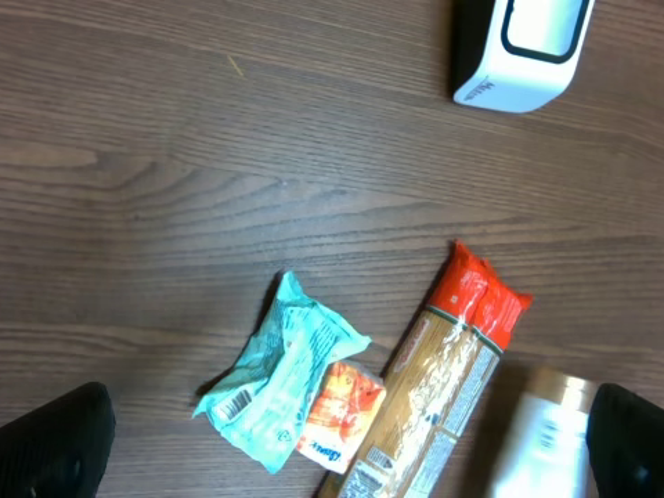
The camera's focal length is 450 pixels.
The distance from the camera to the spot at <122, 332> is 33 centimeters.
A string stretched from the spot at <530, 168> to the spot at <72, 339> would measure 41 centimeters.
Going straight from the spot at <453, 299> to the spot at <396, 24> covers 24 centimeters.
The distance between the lens and the spot at <72, 339> is 32 centimeters.
Relative to the camera, the spot at <453, 299> sits at a depth of 37 centimeters.
